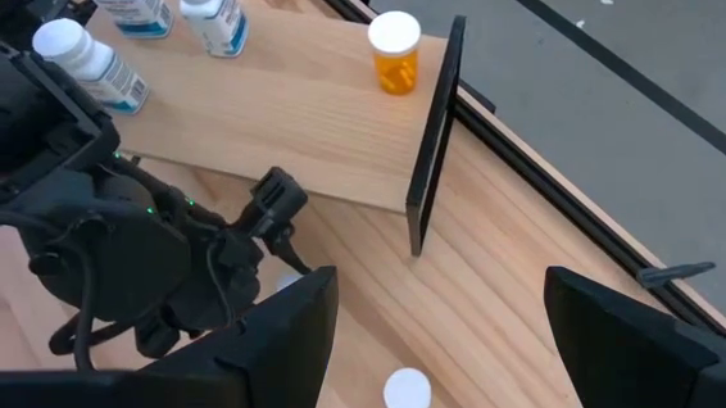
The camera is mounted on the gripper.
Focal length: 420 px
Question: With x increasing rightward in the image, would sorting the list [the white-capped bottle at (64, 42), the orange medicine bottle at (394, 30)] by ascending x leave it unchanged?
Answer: Yes.

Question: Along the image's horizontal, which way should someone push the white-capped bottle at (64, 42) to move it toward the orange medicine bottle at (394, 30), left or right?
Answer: Right.

